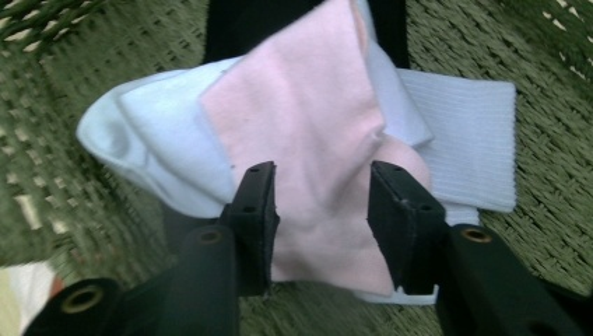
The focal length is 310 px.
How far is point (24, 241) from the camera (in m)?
0.106
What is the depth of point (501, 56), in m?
0.171
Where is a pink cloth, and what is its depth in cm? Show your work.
Location: (291, 107)
Endpoints: (274, 37), (378, 293)
Size in pixels = √((378 − 274)² + (293 − 37)²) = 276 px
True size ≈ 12.5 cm
Depth = focal length × true size ÷ size in pixels = 310 × 12.5 ÷ 276 = 14.0 cm
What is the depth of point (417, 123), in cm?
14.3
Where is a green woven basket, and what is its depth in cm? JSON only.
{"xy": [81, 45], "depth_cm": 19.9}
